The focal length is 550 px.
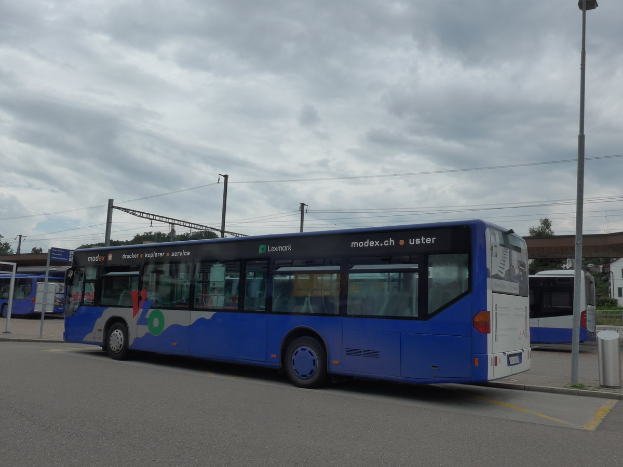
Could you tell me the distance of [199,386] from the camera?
950 cm

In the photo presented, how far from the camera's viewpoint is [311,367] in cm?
988

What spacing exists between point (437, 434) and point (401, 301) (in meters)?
2.88

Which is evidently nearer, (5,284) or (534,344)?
(534,344)

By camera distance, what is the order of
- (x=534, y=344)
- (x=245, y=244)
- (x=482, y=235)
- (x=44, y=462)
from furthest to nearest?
1. (x=534, y=344)
2. (x=245, y=244)
3. (x=482, y=235)
4. (x=44, y=462)

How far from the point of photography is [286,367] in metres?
10.3

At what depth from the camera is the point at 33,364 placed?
11.7 m

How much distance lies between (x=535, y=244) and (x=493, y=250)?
30.4m

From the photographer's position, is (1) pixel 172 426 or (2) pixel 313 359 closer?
(1) pixel 172 426

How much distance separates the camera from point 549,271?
70.7 ft

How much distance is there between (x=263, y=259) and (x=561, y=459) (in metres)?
6.72

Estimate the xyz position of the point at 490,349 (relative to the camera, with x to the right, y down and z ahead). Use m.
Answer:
(2.68, 1.75, 8.21)

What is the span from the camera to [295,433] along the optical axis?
245 inches

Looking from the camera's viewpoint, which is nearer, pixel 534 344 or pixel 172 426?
pixel 172 426

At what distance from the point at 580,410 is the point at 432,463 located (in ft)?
15.0

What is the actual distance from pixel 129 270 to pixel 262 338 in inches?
185

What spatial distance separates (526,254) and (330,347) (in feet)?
13.5

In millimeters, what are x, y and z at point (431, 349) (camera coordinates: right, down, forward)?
(1869, 1812, 8562)

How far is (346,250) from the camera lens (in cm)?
986

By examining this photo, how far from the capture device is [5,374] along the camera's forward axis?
32.6 ft

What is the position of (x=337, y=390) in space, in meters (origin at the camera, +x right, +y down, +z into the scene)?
(0.47, 2.82, 9.81)

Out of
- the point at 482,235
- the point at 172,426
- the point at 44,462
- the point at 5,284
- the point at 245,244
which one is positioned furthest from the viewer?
the point at 5,284

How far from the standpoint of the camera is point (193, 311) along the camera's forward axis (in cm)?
1196
